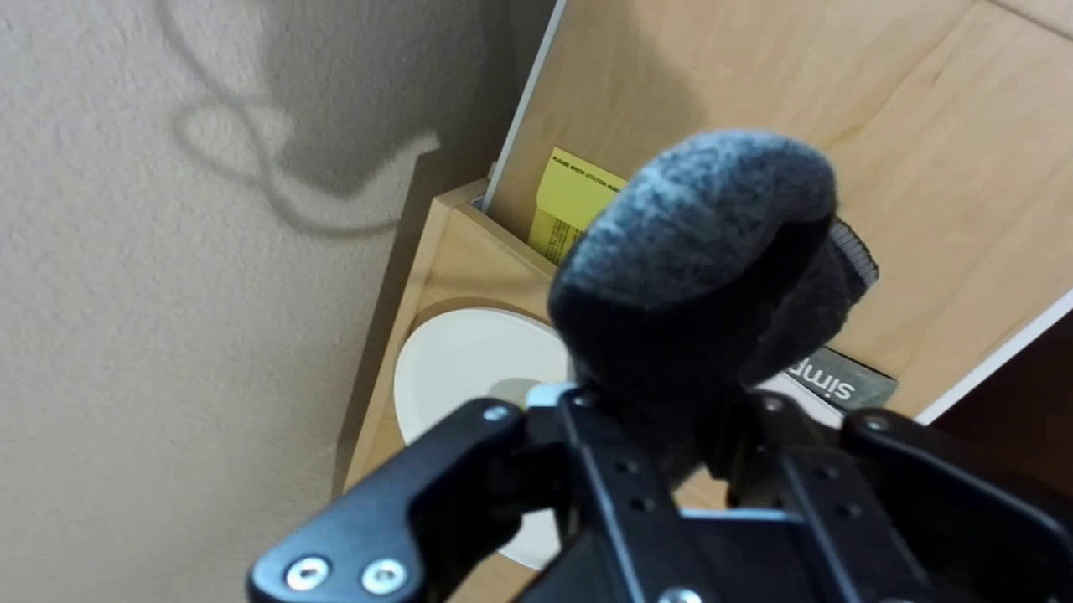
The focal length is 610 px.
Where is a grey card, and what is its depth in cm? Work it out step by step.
Location: (851, 386)
Edges: (829, 403), (850, 358)
Size in the image = sqrt((850 - 829)**2 + (403 - 358)**2) = 50 px
Actual size ~ 3.4 cm
Distance = focal length * actual size / size in the image = 610 * 3.4 / 50 = 41.5 cm
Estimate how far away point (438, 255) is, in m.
0.541
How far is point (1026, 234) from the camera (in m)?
0.331
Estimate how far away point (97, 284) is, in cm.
49.1
